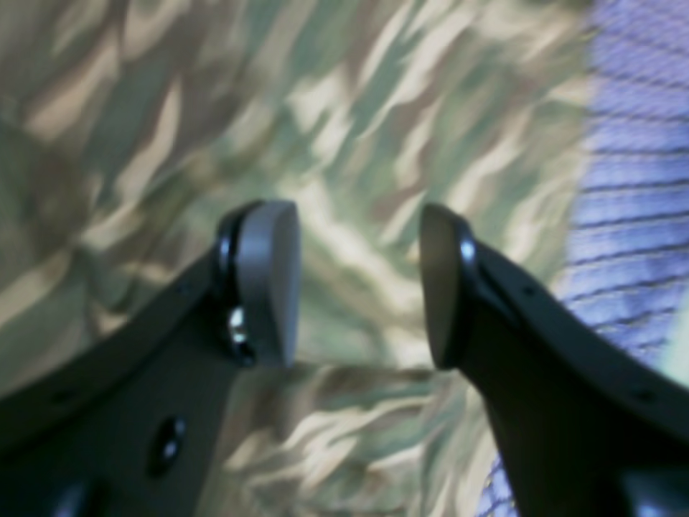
Input: I'm trying to figure out if the spot at pixel (x=469, y=299) or the spot at pixel (x=62, y=94) is closer to the camera. Which?
Output: spot at pixel (x=469, y=299)
Input: At what distance from the camera does the spot at pixel (x=1, y=227) appear? [centimeters]
Output: 13.2
Input: What's the depth of the spot at pixel (x=354, y=278) in this frame? [centimeters]
Output: 19.7
Input: how far the spot at pixel (x=354, y=278) from the spot at pixel (x=45, y=364)
[centimeters]
Output: 12.7
